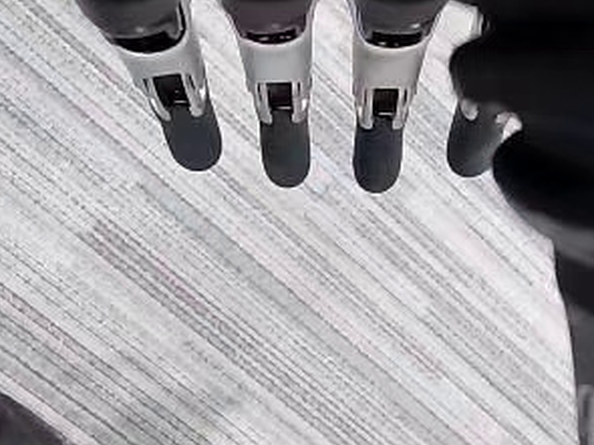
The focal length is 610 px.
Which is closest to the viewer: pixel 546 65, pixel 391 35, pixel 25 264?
pixel 546 65

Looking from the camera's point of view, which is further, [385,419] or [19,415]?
[385,419]

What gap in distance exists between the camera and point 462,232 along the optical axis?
687mm

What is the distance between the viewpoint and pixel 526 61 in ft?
0.210

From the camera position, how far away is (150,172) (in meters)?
0.599

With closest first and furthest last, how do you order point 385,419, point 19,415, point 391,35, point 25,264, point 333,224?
point 391,35, point 19,415, point 25,264, point 385,419, point 333,224

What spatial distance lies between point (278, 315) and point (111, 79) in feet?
0.875

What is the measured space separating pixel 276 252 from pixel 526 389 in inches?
12.81

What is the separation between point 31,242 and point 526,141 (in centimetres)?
54.6

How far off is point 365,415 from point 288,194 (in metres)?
0.238

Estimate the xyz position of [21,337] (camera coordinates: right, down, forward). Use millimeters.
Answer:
(-232, 99, 532)

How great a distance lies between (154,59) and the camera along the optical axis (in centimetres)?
14.2

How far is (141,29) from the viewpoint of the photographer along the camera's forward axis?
12.9 centimetres

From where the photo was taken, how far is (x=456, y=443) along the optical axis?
2.004 feet

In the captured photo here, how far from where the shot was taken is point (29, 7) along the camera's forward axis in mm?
612

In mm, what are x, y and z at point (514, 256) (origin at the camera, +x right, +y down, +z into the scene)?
(256, 39, 701)

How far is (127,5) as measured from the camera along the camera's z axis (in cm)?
11.1

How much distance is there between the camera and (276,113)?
0.174 metres

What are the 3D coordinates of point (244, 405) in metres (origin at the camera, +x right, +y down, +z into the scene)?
(-0.049, 0.172, 0.562)

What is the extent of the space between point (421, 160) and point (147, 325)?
1.144 ft

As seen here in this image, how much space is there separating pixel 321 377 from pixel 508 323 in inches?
9.34

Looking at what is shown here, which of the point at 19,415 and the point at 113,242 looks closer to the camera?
the point at 19,415

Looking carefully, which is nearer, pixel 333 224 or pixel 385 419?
pixel 385 419
